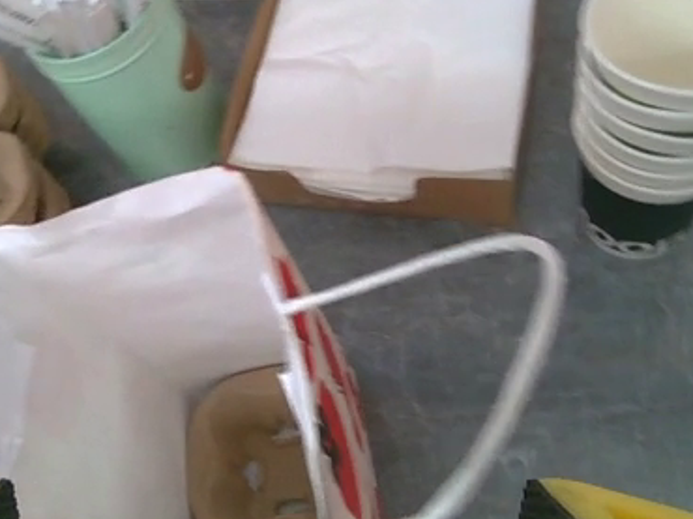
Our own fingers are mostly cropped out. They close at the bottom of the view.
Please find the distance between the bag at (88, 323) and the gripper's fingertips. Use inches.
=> roughly 10.5 inches
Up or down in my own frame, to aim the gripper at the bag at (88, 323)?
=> down
